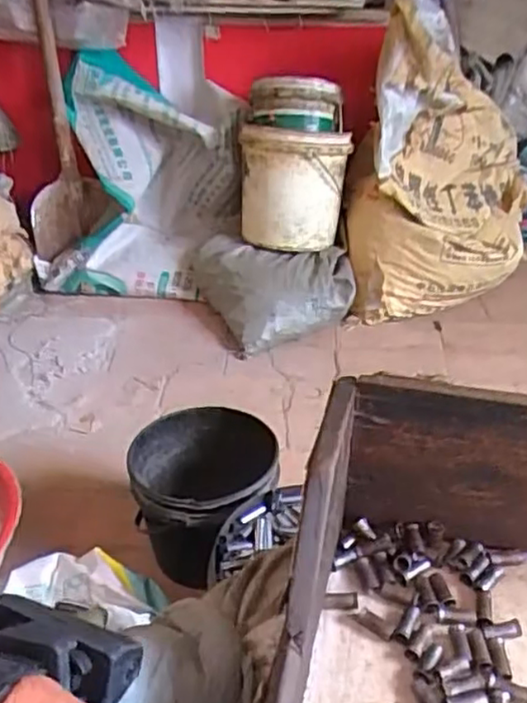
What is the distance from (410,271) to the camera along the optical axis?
1.57 m

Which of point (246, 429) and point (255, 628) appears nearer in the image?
point (255, 628)

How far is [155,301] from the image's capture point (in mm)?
1629

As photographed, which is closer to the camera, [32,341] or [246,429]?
[246,429]

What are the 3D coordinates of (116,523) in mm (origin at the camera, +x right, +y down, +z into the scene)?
(-236, 278, 1059)

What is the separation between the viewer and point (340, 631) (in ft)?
1.41

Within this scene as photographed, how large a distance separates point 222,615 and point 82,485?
734 mm

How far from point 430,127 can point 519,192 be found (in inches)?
12.41

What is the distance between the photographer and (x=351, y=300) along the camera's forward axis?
62.08 inches

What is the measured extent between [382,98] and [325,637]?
150.8 centimetres

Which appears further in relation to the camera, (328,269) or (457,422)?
(328,269)

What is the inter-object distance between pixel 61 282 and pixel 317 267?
2.064 ft

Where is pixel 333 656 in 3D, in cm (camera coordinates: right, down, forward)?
(4.5, 19.7, 41.5)

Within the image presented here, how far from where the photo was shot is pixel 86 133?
1545 millimetres

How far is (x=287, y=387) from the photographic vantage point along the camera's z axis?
4.472 feet

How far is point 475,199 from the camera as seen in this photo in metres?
1.76

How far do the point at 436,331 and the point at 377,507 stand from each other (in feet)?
3.95

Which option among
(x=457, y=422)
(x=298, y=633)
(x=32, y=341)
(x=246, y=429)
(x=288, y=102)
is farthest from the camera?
(x=288, y=102)

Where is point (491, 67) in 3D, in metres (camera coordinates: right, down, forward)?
(0.761, -0.947, 2.234)

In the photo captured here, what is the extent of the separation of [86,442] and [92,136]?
73.8cm

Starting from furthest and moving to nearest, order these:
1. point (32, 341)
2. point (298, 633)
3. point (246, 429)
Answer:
point (32, 341)
point (246, 429)
point (298, 633)

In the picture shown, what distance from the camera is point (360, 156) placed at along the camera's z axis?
1814 mm

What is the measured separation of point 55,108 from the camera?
154.3cm
